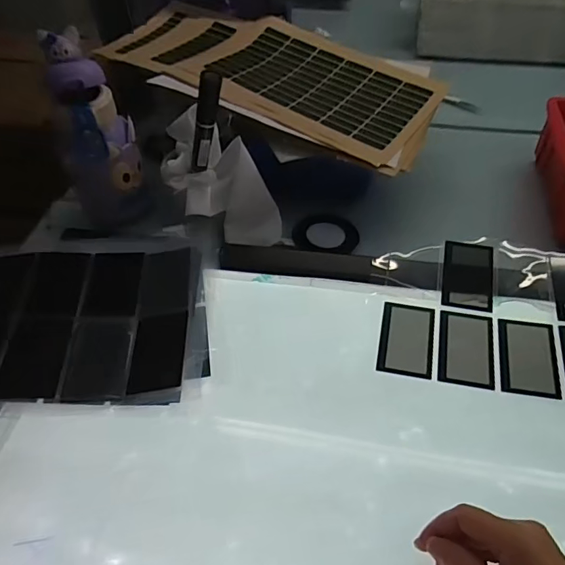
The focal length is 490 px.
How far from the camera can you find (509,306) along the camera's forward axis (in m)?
0.49

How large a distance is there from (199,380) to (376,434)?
6.60 inches

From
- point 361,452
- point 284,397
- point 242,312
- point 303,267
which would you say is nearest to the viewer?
point 361,452

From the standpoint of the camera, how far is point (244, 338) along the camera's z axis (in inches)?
18.92

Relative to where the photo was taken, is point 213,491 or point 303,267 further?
point 303,267

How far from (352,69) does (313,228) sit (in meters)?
0.22

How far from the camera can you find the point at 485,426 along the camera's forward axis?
1.324 ft

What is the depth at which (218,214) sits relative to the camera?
577 millimetres

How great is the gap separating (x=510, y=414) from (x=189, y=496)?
28.0cm

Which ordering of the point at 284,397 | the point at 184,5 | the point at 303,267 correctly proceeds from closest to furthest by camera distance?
the point at 284,397
the point at 303,267
the point at 184,5

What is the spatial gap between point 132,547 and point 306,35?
65.4 cm

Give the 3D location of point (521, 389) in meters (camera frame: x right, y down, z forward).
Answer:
(0.218, 0.099, 0.432)

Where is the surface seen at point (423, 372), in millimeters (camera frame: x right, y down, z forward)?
(133, 86, 449)

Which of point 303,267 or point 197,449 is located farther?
point 303,267

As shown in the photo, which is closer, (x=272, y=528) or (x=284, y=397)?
(x=272, y=528)

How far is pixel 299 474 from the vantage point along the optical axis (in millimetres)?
385

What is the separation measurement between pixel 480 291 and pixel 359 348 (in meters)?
0.15

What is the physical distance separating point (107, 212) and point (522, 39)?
77.0 cm

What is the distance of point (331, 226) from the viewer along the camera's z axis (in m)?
0.61

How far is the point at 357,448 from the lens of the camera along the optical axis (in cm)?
40.0

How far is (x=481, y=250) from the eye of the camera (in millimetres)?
532

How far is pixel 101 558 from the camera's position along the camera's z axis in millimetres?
348

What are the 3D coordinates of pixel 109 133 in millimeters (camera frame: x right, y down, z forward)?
(-194, -165, 573)
